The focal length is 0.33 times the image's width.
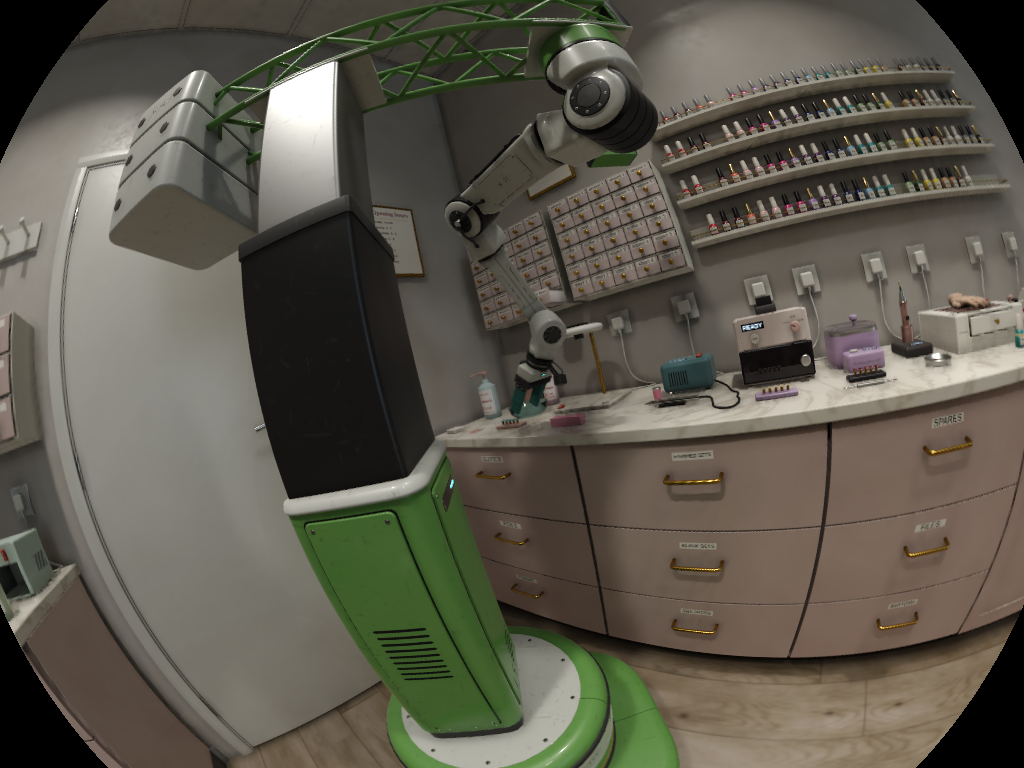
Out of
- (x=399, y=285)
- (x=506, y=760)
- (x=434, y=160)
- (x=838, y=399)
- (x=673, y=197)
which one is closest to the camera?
(x=506, y=760)

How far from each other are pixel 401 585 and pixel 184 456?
0.841m

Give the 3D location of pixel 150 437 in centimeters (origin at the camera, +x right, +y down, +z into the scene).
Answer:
(-96.4, 14.3, 51.2)

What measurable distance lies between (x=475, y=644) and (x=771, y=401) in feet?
2.194

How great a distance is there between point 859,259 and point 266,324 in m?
1.352

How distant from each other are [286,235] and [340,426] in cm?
19.9

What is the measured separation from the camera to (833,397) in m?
0.423

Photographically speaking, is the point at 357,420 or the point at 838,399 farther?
the point at 838,399

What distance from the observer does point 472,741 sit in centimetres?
29.0

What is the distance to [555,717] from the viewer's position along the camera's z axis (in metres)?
0.320

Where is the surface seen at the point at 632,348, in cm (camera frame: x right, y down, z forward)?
(43.3, -12.7, 115.0)

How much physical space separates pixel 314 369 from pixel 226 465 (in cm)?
77.8

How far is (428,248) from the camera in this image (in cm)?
132.6

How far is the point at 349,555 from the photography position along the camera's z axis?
0.267 metres

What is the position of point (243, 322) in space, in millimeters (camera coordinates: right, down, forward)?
(-797, -183, 764)

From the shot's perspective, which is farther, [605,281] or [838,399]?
[605,281]

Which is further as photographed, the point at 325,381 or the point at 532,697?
the point at 532,697

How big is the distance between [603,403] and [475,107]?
159.3 cm

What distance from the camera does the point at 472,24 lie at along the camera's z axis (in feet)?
0.888

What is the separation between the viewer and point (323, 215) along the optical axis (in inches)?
10.27

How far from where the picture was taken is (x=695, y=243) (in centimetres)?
85.8

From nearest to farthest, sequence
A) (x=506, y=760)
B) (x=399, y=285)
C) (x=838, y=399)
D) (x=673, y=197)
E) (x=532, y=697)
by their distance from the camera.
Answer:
(x=506, y=760)
(x=532, y=697)
(x=838, y=399)
(x=673, y=197)
(x=399, y=285)

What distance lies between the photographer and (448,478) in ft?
1.283
